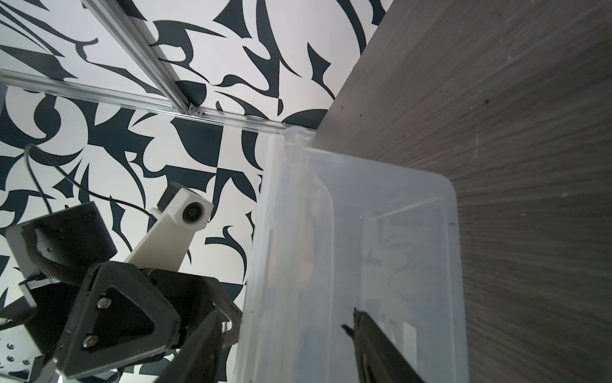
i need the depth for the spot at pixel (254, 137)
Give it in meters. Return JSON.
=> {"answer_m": 0.735}
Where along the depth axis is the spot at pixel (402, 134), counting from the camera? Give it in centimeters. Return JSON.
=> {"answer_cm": 20.1}
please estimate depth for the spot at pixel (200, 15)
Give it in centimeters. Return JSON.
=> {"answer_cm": 36.8}
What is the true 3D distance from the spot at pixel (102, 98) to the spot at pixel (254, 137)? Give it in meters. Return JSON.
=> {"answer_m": 0.463}
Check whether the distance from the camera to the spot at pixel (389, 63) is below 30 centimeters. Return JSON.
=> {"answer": true}
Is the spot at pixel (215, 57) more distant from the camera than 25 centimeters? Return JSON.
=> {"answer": true}
